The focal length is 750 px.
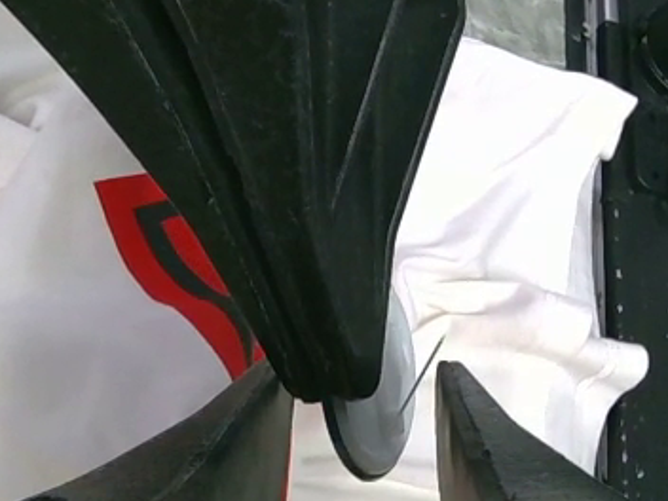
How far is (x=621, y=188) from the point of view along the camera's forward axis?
1.415 ft

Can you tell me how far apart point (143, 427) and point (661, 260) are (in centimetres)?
35.1

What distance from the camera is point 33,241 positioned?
0.710 ft

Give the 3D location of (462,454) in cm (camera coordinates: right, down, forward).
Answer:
(1.8, 2.8, 10.0)

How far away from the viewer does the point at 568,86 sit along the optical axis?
0.394m

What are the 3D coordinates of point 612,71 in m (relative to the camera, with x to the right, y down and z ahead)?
(0.172, -0.110, 0.451)

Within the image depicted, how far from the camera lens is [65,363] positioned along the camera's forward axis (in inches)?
7.41

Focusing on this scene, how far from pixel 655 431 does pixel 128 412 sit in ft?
1.041

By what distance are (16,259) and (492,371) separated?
22.6 centimetres

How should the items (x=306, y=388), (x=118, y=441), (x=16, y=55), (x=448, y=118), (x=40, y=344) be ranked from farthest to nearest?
(x=448, y=118)
(x=16, y=55)
(x=40, y=344)
(x=118, y=441)
(x=306, y=388)

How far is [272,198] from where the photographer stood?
10.7 centimetres

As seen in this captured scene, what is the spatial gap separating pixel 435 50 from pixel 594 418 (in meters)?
0.299

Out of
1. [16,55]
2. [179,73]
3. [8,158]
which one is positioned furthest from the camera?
[16,55]

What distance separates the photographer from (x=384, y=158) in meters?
0.138

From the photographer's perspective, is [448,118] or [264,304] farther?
[448,118]

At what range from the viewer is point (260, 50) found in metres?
0.093

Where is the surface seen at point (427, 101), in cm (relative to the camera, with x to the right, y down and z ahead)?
(1.8, -2.7, 13.8)

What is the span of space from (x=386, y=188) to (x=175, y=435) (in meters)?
0.060

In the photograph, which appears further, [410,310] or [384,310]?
[410,310]

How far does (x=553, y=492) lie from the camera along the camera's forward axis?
0.080 metres

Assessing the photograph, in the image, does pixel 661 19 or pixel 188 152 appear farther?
pixel 661 19

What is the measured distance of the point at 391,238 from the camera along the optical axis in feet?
0.459

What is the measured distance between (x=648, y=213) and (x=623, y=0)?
144 millimetres
